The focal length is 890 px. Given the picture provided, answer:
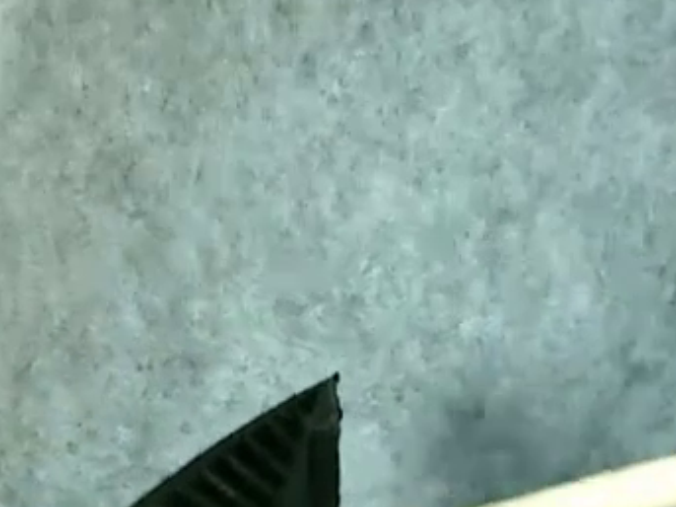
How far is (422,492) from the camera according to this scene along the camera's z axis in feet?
0.402

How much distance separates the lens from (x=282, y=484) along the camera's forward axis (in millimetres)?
106

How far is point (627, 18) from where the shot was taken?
10.0 centimetres

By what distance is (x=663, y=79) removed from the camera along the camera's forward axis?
100mm

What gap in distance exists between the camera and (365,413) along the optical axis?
0.124 metres

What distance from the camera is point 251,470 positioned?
10.7 cm

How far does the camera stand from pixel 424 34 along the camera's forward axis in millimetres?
110

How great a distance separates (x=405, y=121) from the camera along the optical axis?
0.113m

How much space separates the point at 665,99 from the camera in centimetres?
10.0
